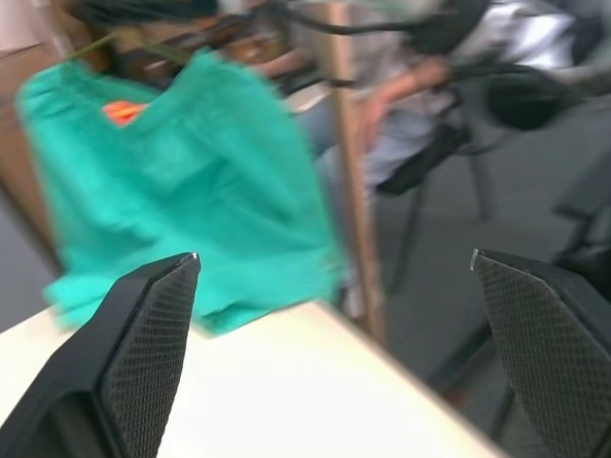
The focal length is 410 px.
Prompt: Can you tell if the spot at pixel x=348, y=399 is closer to the camera than the spot at pixel x=553, y=374? Yes or no?
Response: no

Prompt: What is the distance between the camera and the spot at pixel x=241, y=309?
Response: 14.6 inches

Prompt: what is distance of the spot at pixel x=49, y=371 to the camera
Response: 2.4 inches

Prompt: Is the spot at pixel x=441, y=44 nearer than 20 inches to the camera or not? Yes or no?
Response: yes

Prompt: Tell me the distance between the spot at pixel x=334, y=272 and the spot at pixel x=553, y=374.
Response: 12.7 inches

Prompt: I'd like the distance from the camera to the spot at pixel x=334, y=272.
Response: 15.5 inches

Prompt: Judging from the image, how far is the spot at pixel x=441, y=44 from the spot at pixel x=49, y=371?
Response: 11.9 inches

Prompt: What's the z-distance of the spot at pixel x=72, y=195 from the camera?
Response: 16.7 inches

